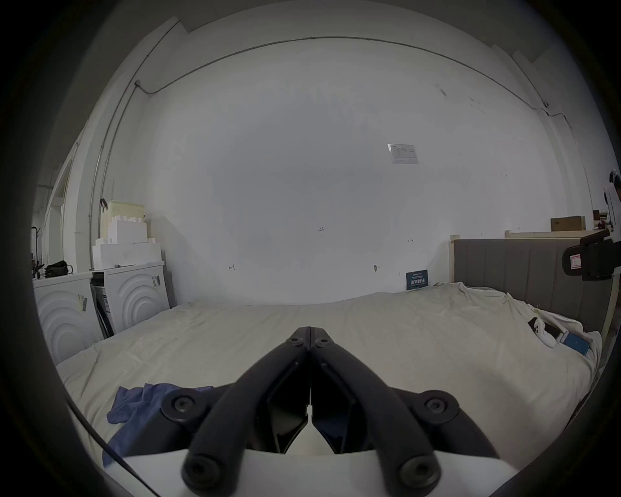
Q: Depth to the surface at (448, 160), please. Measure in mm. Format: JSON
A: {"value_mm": 1090}
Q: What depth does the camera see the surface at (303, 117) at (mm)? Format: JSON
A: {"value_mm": 1159}
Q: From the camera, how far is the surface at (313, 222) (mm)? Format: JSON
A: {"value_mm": 1178}
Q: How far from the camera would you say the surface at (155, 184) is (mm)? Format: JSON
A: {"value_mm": 1255}
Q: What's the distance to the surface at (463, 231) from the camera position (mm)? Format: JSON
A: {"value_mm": 1101}
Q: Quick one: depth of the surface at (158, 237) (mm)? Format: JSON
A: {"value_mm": 1263}
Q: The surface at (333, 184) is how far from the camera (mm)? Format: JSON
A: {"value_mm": 1163}
